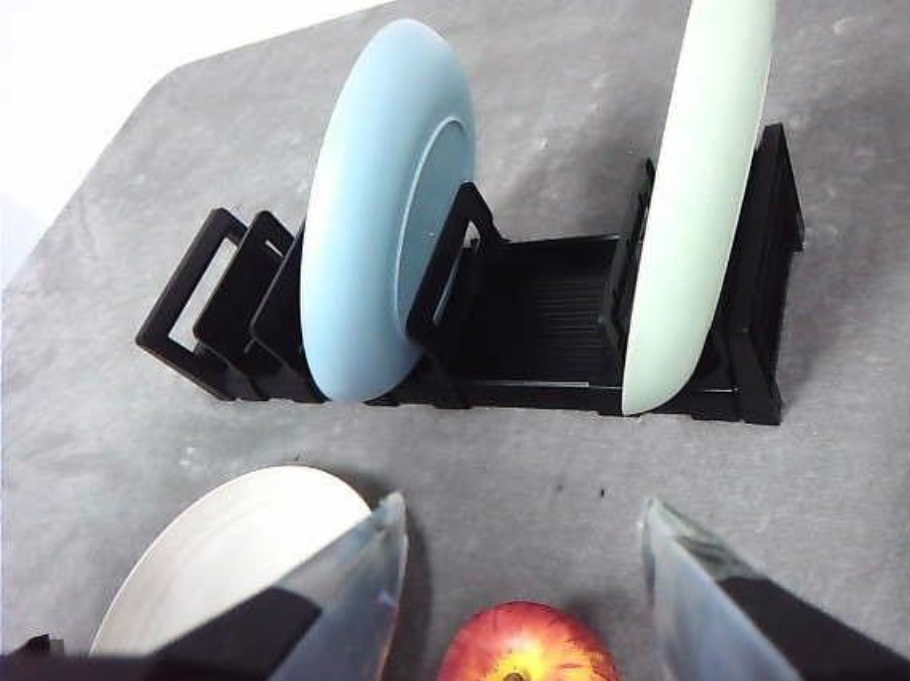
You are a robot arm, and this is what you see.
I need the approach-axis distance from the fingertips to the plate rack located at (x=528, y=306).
about 13 in
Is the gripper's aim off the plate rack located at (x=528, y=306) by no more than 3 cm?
nope
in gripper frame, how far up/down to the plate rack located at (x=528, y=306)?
down: 2 in
